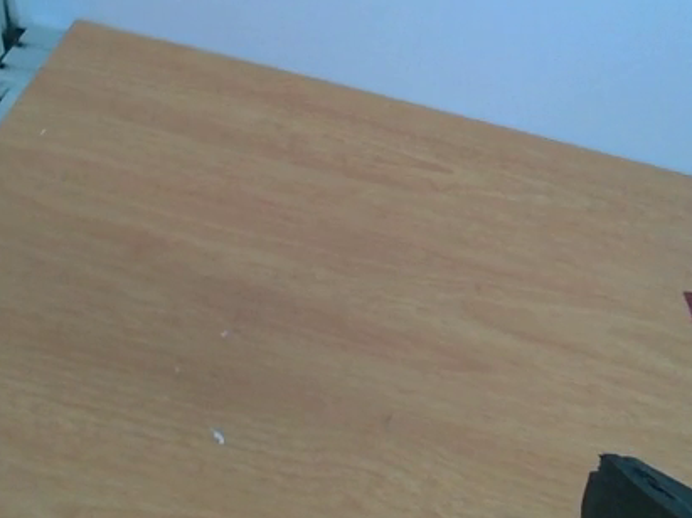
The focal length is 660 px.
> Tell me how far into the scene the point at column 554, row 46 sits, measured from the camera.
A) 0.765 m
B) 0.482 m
B) 0.482 m
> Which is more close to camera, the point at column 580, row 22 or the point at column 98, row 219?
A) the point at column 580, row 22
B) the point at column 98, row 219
B) the point at column 98, row 219
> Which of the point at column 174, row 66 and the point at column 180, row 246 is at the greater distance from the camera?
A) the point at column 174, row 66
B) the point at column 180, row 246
A) the point at column 174, row 66
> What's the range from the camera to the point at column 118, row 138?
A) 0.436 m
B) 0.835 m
A) 0.436 m
